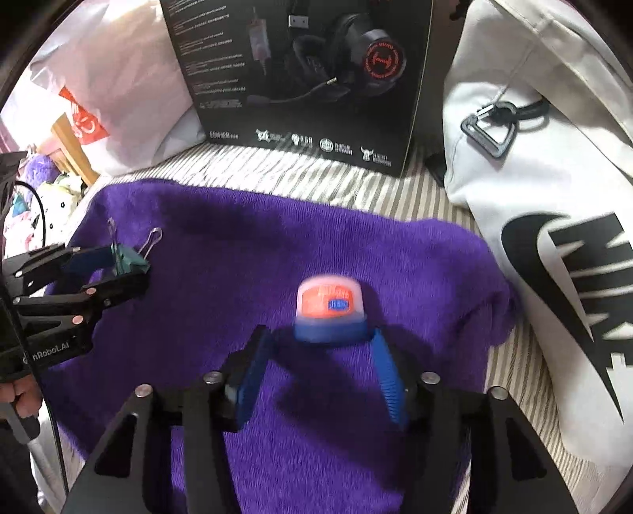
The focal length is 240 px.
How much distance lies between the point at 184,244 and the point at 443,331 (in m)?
0.177

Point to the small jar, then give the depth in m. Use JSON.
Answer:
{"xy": [329, 312], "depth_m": 0.112}

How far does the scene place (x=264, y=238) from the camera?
0.471 feet

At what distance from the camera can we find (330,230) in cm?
12.7

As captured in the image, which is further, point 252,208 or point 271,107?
point 271,107

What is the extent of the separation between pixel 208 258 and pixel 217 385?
0.103 meters

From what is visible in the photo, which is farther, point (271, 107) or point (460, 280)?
point (271, 107)

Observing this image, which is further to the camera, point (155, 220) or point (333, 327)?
point (155, 220)

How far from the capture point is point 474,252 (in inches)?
4.07

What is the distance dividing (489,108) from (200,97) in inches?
9.42

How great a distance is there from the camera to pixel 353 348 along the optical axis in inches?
4.81

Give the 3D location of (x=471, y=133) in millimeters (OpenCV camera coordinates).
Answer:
(88, -80, 106)

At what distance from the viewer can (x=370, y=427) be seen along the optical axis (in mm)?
103

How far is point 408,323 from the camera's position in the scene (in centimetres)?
12.4

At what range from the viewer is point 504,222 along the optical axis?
0.110 meters

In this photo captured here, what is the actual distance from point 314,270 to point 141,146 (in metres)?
0.241

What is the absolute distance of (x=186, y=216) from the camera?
152 millimetres

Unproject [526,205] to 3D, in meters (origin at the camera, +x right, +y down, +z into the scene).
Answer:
(0.109, -0.034, 0.092)
